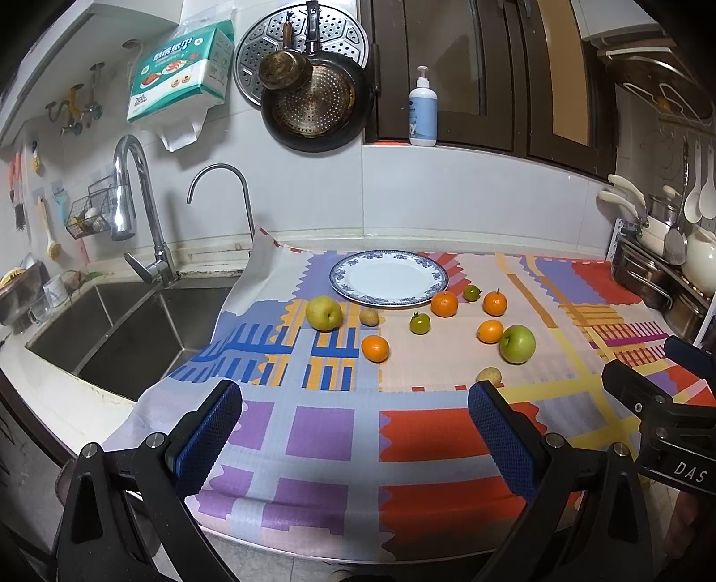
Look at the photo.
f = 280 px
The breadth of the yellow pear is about 4.9 cm.
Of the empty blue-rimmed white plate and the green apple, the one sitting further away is the empty blue-rimmed white plate.
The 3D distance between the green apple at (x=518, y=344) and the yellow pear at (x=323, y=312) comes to 25.1 cm.
